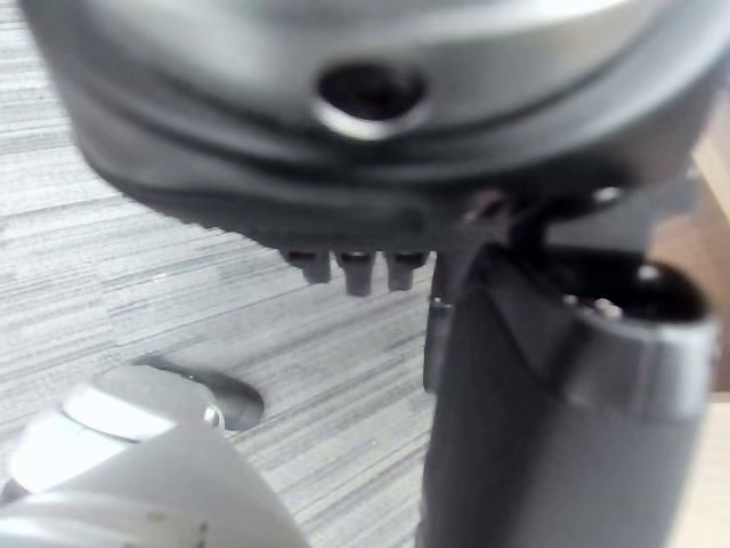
Measured from the camera, is the surface at (438, 346) farther than the surface at (160, 305)? True or false?

False

Can you tell how far the surface at (443, 292) is from the camera? [meters] Round it.

0.10 m

Which is closest to the camera between the surface at (194, 368) and the surface at (140, 484)?

The surface at (140, 484)

The surface at (338, 317) closer than 0.4 m to the lens? True or false?

False

What's the depth of the surface at (67, 293) in this frame? [meters] Round it.

0.48 m

Roughly how far is the surface at (67, 293) from the surface at (443, 292) in the actual scene? [meters] Round it.

0.60 m

